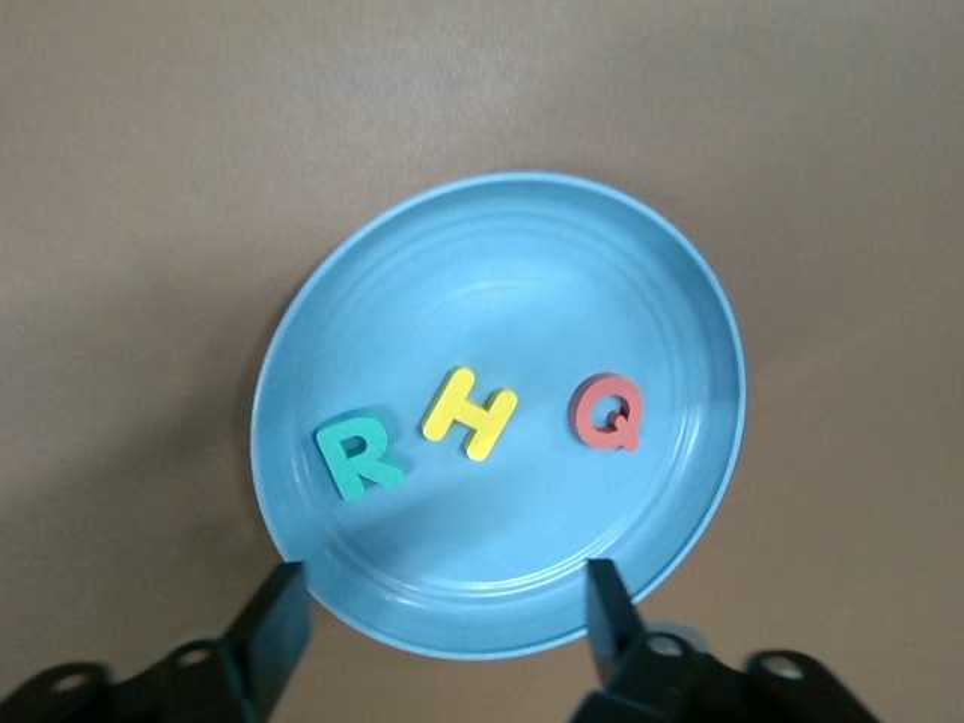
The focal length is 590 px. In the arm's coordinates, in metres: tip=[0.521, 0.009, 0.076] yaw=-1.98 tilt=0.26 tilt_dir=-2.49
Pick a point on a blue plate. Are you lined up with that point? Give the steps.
Blue plate: pixel (686, 286)
Spot straight below the gripper: (413, 465)
Offset right in the picture ~ 0.111 m
Offset up in the picture ~ 0.070 m
Picture right, in the arm's axes = (cos(yaw), sin(yaw)) = (cos(-1.98), sin(-1.98)) = (-0.398, -0.917)
Picture up, in the arm's axes = (-sin(yaw), cos(yaw)) = (0.917, -0.398)
Move = offset right * picture right + offset up * picture up = 0.111 * (-0.398, -0.917) + 0.070 * (0.917, -0.398) = (0.020, -0.130) m
New position = tip + move = (0.521, 0.009) + (0.020, -0.130) = (0.541, -0.121) m
Distance to move = sqrt(0.020**2 + (-0.130)**2) = 0.132 m
Lined up (within 0.02 m)? 0.132 >= 0.02, so no
